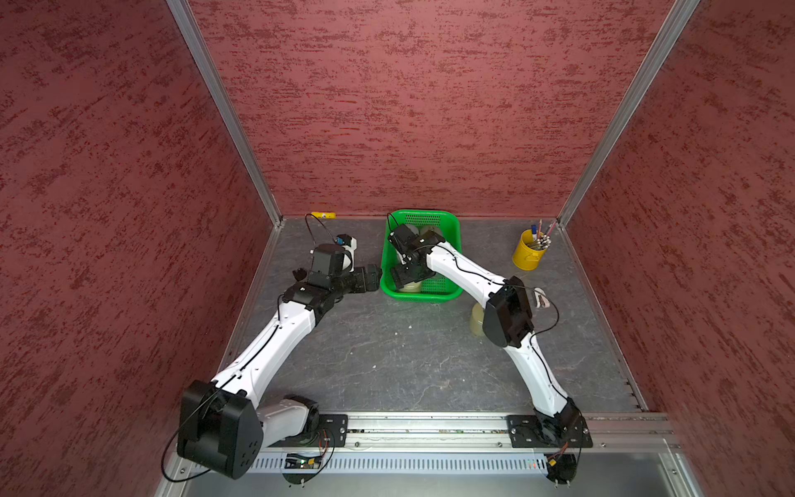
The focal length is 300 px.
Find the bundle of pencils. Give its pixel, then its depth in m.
(540, 241), 0.941 m
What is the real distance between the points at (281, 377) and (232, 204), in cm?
55.6
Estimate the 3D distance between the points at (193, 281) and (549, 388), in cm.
90.1
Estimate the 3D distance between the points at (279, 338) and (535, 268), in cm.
90.0
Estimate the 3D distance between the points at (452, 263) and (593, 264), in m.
0.73
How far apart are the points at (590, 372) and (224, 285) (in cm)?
111.9
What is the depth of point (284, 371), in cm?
85.0
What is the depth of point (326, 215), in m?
1.25
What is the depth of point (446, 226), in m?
1.10
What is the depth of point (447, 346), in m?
0.90
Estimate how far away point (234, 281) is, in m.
0.98
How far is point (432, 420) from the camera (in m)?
0.78
